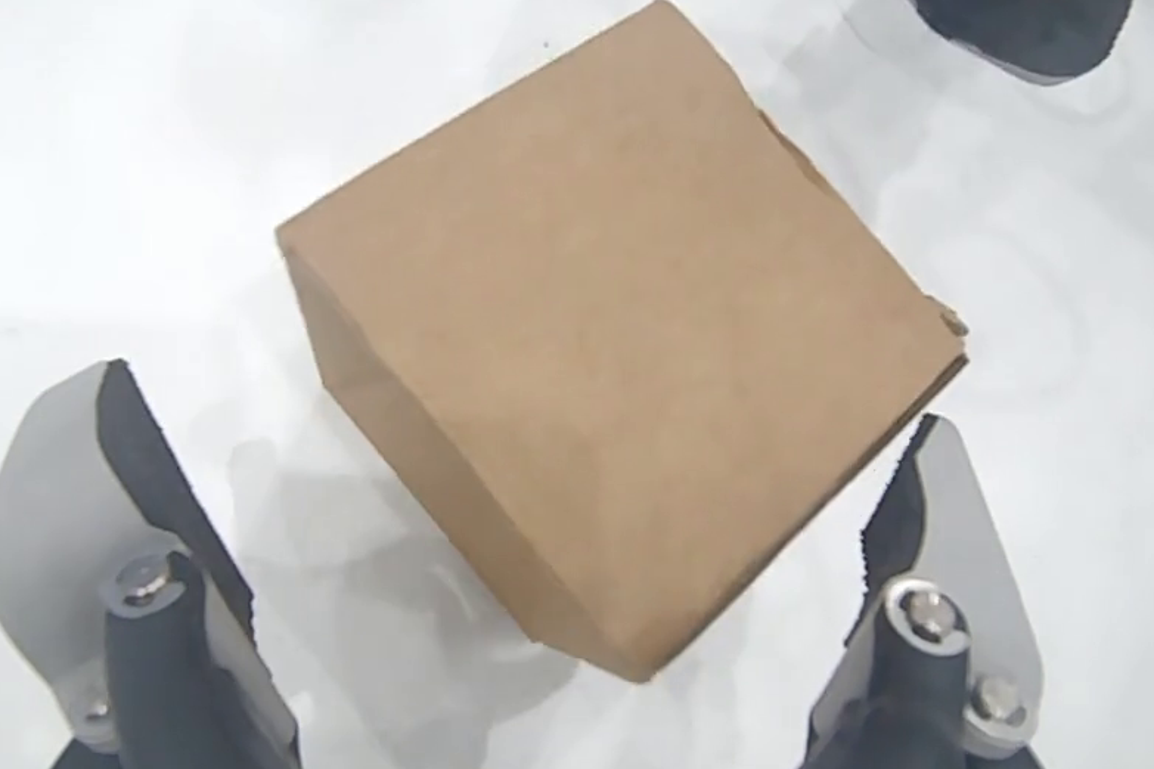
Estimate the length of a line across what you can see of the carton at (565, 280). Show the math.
True size ≈ 8.0 cm
Edges: (431, 132), (795, 535)
Apparent size = sqrt((795 - 431)^2 + (535 - 132)^2) = 543 px
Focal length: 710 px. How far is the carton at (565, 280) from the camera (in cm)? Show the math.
Depth = focal length * true size / apparent size = 710 * 8.0 / 543 = 10.5 cm
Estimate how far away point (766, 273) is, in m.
0.11
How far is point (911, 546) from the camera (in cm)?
9.5
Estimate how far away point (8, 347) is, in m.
0.16
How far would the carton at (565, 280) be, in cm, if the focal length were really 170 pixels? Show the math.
Depth = focal length * true size / apparent size = 170 * 8.0 / 543 = 2.5 cm
